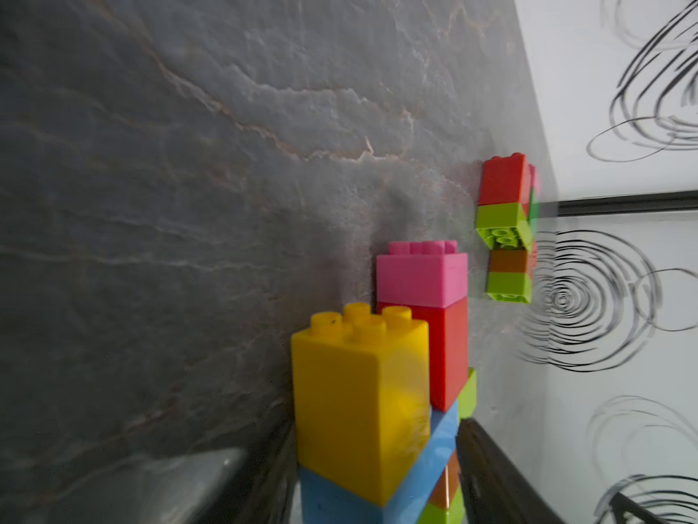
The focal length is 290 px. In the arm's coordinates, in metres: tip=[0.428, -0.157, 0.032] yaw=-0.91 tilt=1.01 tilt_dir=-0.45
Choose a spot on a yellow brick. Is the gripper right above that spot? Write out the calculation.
Yellow brick: pixel (359, 357)
Going straight down, the gripper lands at: (376, 429)
Error right in the image ≈ -0.016 m
Error up in the image ≈ 0.029 m
Image right, in the arm's axes = (cos(yaw), sin(yaw)) = (cos(-0.91), sin(-0.91)) = (0.614, -0.790)
Image up, in the arm's axes = (-sin(yaw), cos(yaw)) = (0.790, 0.614)
Move = error right × image right + error up × image up = -0.016 × (0.614, -0.790) + 0.029 × (0.790, 0.614) = (0.013, 0.030) m
Target = tip + move = (0.428, -0.157) + (0.013, 0.030) = (0.441, -0.127) m
Length of the move = √(0.013² + 0.030²) = 0.033 m
Lined up (within 0.02 m)? 0.033 ≥ 0.02, so no
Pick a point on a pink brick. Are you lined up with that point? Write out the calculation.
Pink brick: pixel (423, 271)
Going straight down, the gripper lands at: (376, 429)
Error right in the image ≈ 0.030 m
Error up in the image ≈ 0.045 m
Image right, in the arm's axes = (cos(yaw), sin(yaw)) = (cos(-0.91), sin(-0.91)) = (0.614, -0.790)
Image up, in the arm's axes = (-sin(yaw), cos(yaw)) = (0.790, 0.614)
Move = error right × image right + error up × image up = 0.030 × (0.614, -0.790) + 0.045 × (0.790, 0.614) = (0.054, 0.004) m
Target = tip + move = (0.428, -0.157) + (0.054, 0.004) = (0.482, -0.153) m
Length of the move = √(0.054² + 0.004²) = 0.054 m
Lined up (within 0.02 m)? 0.054 ≥ 0.02, so no
